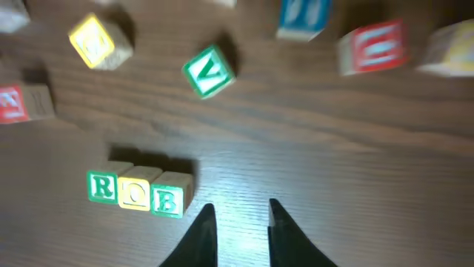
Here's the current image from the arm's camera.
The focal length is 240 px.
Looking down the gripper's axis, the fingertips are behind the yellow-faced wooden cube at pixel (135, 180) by 0.102m.
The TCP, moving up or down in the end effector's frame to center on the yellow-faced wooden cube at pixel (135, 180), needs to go 0.055m down.
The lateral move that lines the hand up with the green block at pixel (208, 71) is 0.021m to the left.
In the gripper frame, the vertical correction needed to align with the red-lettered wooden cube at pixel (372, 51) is 0.053m up.
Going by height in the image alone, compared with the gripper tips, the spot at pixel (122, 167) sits higher.
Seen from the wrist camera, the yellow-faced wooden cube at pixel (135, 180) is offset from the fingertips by 0.088m to the left.
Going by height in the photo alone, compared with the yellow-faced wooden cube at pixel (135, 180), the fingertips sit lower.
